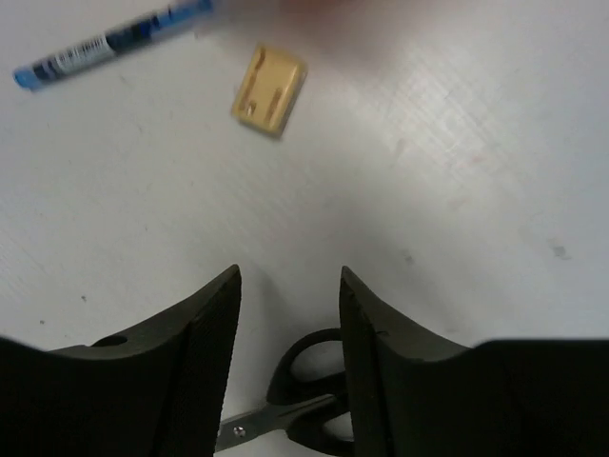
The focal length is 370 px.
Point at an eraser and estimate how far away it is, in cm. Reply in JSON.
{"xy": [269, 90], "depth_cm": 15.7}
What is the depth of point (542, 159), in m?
0.15
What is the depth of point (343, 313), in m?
0.13
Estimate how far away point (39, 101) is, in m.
0.20
